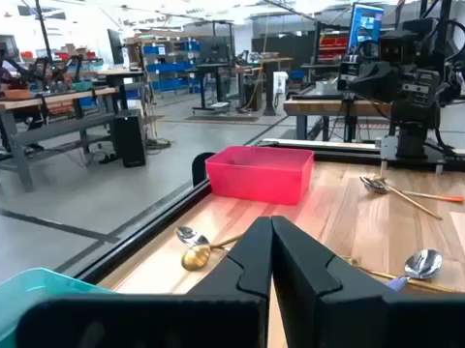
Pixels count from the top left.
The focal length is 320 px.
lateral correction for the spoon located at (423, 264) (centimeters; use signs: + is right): 19.7
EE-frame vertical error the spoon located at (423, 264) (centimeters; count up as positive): -16.3
